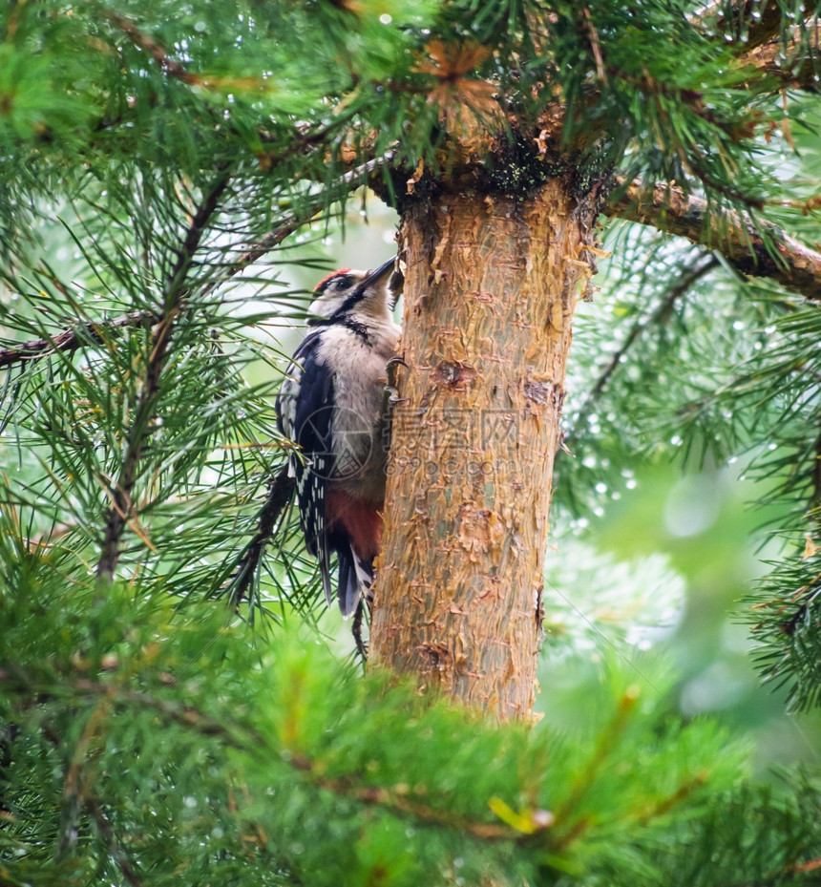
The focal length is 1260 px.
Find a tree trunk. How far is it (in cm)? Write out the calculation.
Location: (477, 438)
Opposite edges: (451, 694), (500, 198)
Size in pixels = √((500 - 451)² + (694 - 198)²) = 498 px
True size ≈ 23.9 cm
Distance from the camera = focal length × true size / size in pixels = 1260 × 23.9 / 498 = 60.5 cm
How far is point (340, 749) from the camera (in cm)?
43.9
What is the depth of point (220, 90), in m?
0.47
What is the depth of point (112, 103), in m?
0.50
